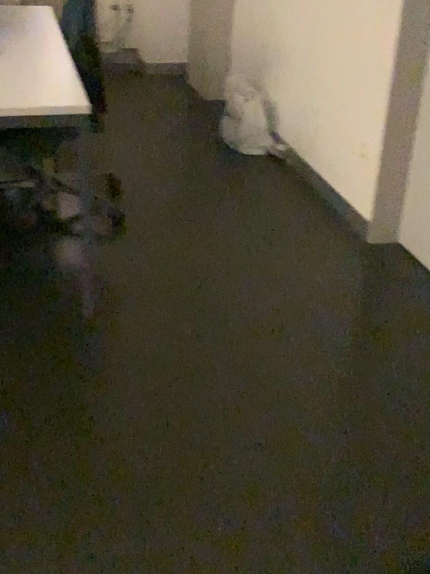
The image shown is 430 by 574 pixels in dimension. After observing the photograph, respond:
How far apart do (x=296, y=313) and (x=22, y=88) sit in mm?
1162

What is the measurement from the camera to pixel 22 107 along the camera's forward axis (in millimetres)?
2418

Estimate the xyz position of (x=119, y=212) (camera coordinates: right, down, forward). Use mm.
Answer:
(-406, -317, 3461)

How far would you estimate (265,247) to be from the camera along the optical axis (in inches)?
127

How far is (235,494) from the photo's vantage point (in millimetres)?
2020

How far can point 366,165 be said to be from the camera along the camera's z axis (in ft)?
10.8

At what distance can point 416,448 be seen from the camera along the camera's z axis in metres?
2.21

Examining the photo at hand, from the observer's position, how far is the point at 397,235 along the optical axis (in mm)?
3265

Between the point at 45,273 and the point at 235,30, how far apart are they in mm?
2328

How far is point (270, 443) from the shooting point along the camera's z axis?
219 centimetres

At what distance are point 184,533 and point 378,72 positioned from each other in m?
1.96

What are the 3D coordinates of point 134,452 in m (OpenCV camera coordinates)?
(-0.21, 0.42, 2.14)

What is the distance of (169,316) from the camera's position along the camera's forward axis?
2.73 m

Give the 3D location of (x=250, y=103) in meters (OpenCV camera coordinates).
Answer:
(0.19, -0.98, 4.35)

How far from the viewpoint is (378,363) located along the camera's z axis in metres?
2.56
